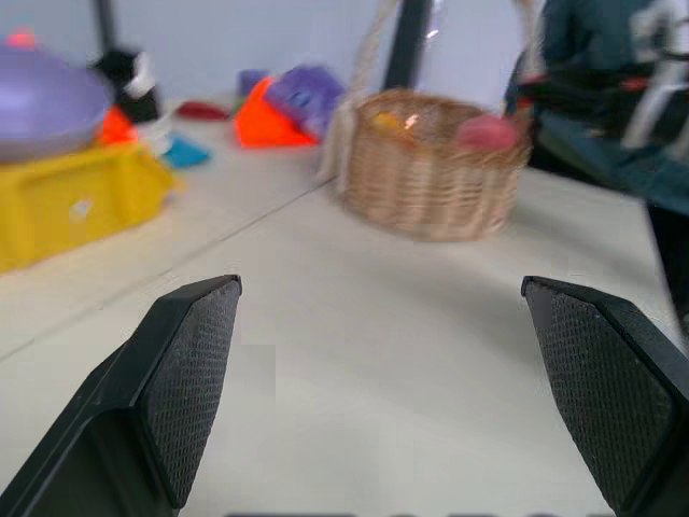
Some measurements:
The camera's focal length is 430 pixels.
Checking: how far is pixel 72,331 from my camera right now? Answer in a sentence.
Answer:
From where the picture was taken, pixel 72,331 is about 26.1 cm away.
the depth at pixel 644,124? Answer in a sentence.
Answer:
From where the picture was taken, pixel 644,124 is about 30.0 cm away.
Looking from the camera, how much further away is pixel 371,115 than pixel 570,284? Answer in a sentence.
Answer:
The additional distance from the camera to pixel 371,115, beyond pixel 570,284, is 37.0 cm.
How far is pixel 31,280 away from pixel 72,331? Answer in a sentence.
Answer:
Pixel 72,331 lies at a distance from pixel 31,280 of about 6.9 cm.
